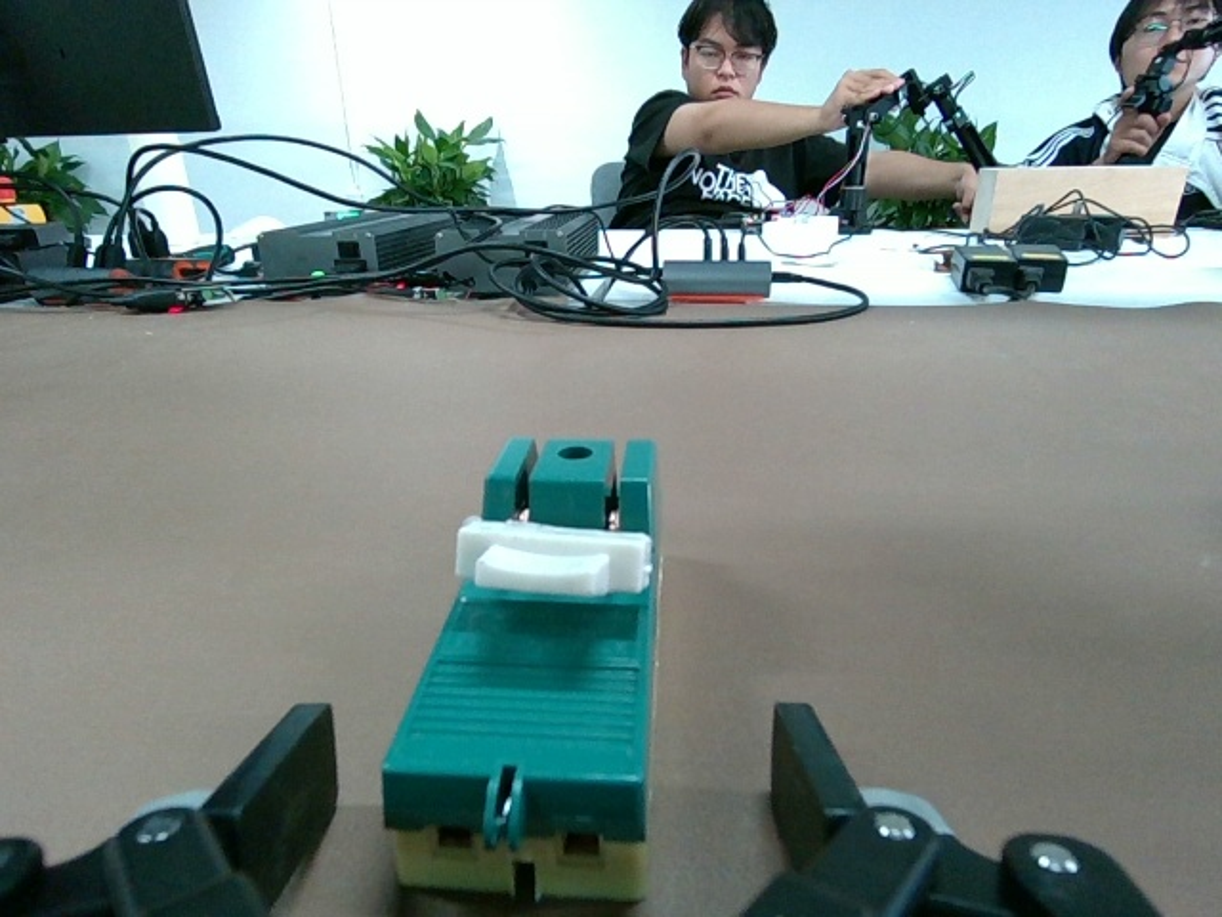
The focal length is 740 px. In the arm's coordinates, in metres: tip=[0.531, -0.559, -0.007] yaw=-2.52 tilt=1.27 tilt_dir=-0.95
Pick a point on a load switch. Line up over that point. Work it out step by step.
Load switch: at (537, 688)
Spot straight below the gripper: (569, 747)
Offset right in the image: about -0.004 m
Offset up in the image: about -0.017 m (measured in the arm's xy plane; from this camera angle, the point appears above the landing spot)
Image right, in the arm's axes = (cos(yaw), sin(yaw)) = (cos(-2.52), sin(-2.52)) = (-0.813, -0.582)
Image up, in the arm's axes = (-sin(yaw), cos(yaw)) = (0.582, -0.813)
Move = offset right * image right + offset up * image up = -0.004 * (-0.813, -0.582) + (-0.017) * (0.582, -0.813) = (-0.007, 0.016) m
New position = tip + move = (0.531, -0.559) + (-0.007, 0.016) = (0.524, -0.543) m
Distance to move = sqrt((-0.007)^2 + 0.016^2) = 0.017 m
Already lined up (within 0.02 m)? 0.017 < 0.02, so yes
